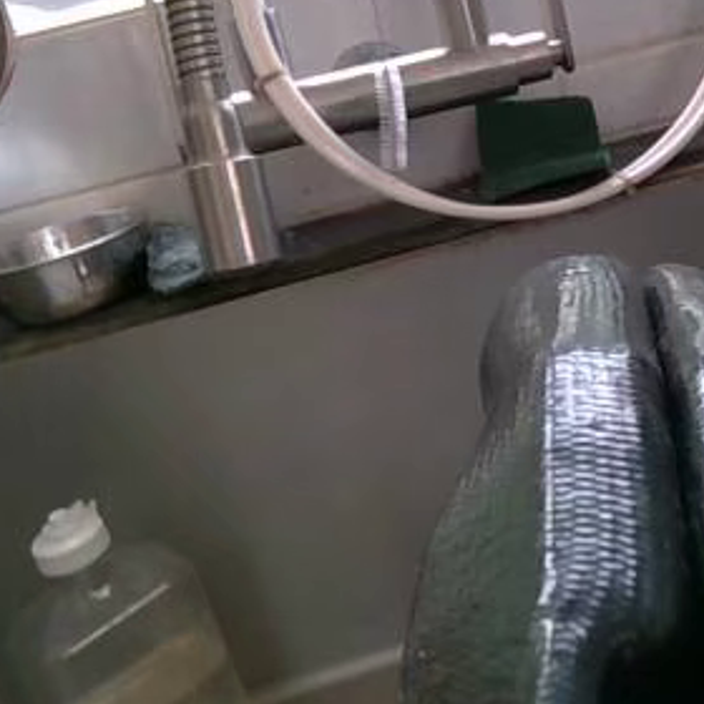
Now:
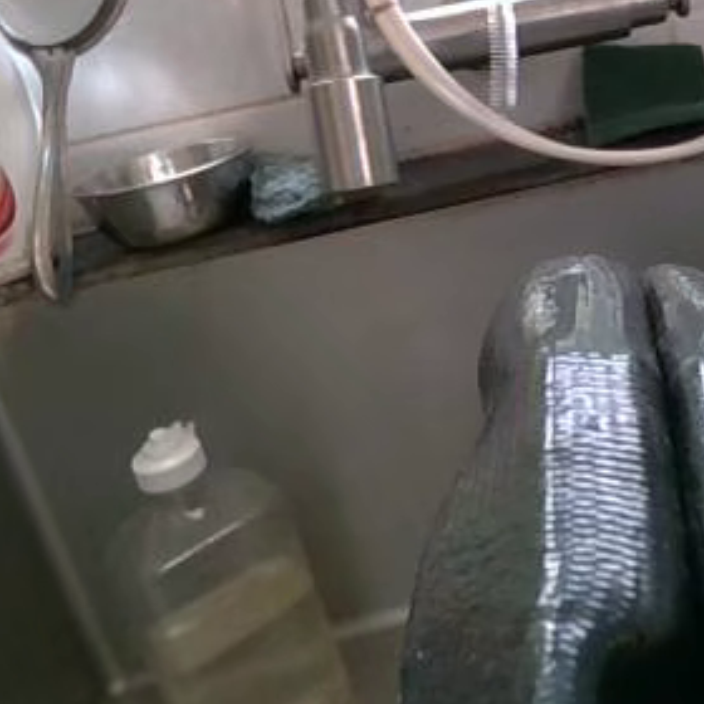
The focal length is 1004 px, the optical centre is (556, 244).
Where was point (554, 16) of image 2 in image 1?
[442, 77]
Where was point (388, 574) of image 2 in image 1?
[306, 639]
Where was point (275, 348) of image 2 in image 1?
[178, 418]
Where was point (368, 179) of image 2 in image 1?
[250, 258]
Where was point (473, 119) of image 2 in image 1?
[366, 182]
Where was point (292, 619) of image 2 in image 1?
[206, 694]
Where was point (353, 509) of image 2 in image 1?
[266, 575]
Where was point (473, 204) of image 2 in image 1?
[372, 265]
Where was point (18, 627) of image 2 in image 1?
out of view
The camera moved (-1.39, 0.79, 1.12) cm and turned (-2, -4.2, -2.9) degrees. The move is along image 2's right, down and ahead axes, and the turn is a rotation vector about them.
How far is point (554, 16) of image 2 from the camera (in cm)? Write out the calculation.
Same point in image 1: (442, 77)
Lens distortion: small
With the camera's turn undone = (442, 77) rotated by (2, 4.2, 2.9) degrees = (525, 38)
Parallax in x = 525 - 554 = -29 px
Pixels from centre = 525 - 556 = -31 px
Depth = (focal length * move right - pixels from centre * move ahead) / parallax = (1004 * (-1.39) - (-31) * 1.12) / (-29) = (-1395.56 - (-34.72)) / (-29) = -1360.84 / (-29) = 46.9 cm
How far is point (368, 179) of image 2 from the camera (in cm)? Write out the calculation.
Same point in image 1: (250, 258)
Lens distortion: small
With the camera's turn undone = (250, 258) rotated by (2, 4.2, 2.9) degrees = (329, 210)
Parallax in x = 329 - 368 = -39 px
Pixels from centre = 329 - 556 = -227 px
Depth = (focal length * move right - pixels from centre * move ahead) / parallax = (1004 * (-1.39) - (-227) * 1.12) / (-39) = (-1395.56 - (-254.24)) / (-39) = -1141.32 / (-39) = 29.3 cm
